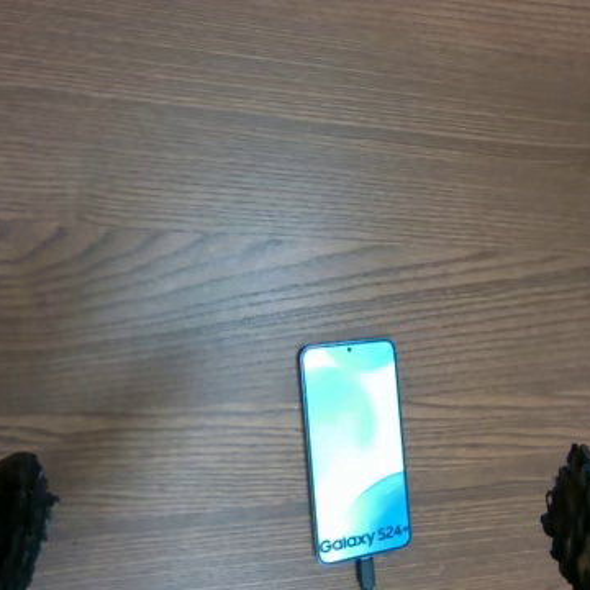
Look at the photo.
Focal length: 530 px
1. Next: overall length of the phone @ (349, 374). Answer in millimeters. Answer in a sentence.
The estimated length of the phone @ (349, 374) is 158 millimeters.
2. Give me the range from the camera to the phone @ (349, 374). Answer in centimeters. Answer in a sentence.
The phone @ (349, 374) is at a depth of 39.6 centimeters.
